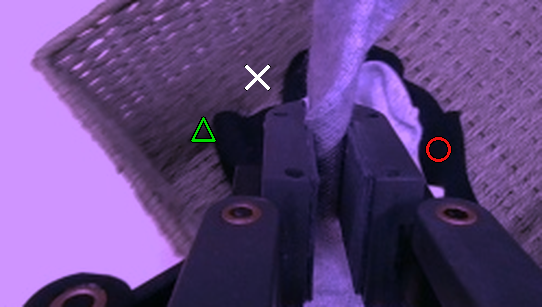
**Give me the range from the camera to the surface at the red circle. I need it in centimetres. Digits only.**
29.2

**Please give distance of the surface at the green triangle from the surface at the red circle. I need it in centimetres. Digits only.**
15.5

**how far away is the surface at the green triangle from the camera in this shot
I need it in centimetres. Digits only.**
32.5

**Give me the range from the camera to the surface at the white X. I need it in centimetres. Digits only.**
33.4

